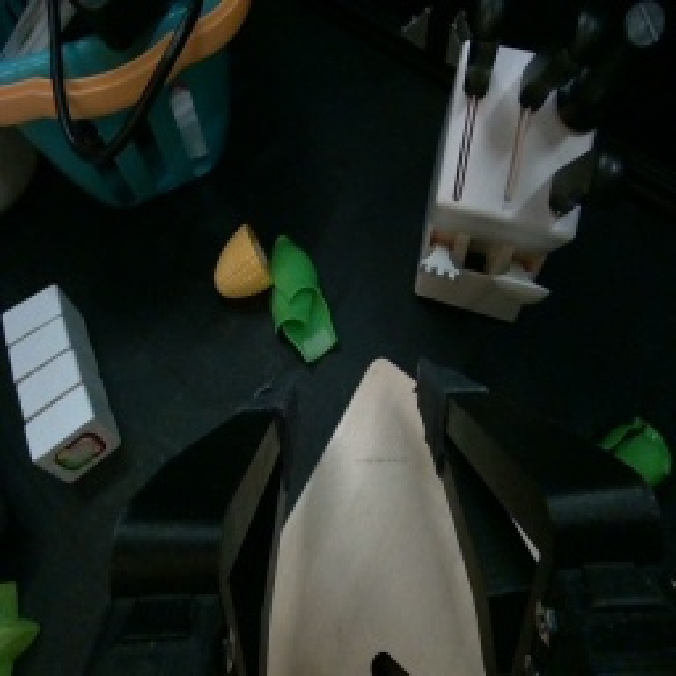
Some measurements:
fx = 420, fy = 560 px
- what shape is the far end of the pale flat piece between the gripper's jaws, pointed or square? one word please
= pointed
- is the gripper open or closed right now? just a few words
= open, jaws apart
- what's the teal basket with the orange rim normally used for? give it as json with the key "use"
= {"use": "holding and carrying things"}
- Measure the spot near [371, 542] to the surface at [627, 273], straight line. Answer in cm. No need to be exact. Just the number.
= 28
